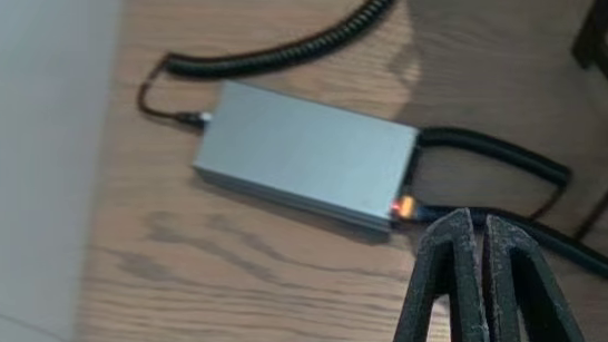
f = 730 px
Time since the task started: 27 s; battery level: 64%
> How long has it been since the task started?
It has been 27 seconds since the task started.
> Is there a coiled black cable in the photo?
Yes, there is a coiled black cable in view.
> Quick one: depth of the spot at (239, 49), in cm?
88.3
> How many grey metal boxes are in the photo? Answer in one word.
One
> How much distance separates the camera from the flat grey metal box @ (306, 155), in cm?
73.7
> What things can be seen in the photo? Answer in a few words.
A grey metal box, black cables, a wood-grain surface and black gripper fingers.
